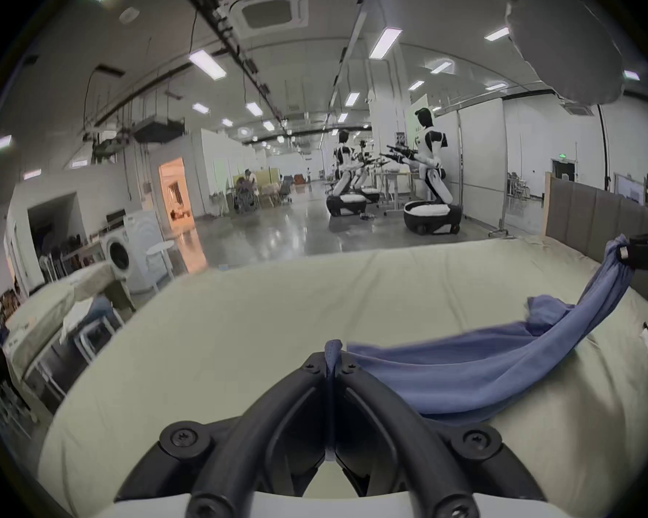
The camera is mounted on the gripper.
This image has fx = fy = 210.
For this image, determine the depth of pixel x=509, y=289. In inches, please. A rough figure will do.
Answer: 17 in
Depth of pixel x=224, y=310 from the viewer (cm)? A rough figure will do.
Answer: 52 cm
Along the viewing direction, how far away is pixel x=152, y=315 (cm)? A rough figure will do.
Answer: 52 cm
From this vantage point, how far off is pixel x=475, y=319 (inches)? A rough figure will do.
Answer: 14 in
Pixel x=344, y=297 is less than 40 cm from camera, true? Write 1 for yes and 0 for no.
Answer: 0
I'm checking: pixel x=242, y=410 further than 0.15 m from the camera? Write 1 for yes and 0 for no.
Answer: 1
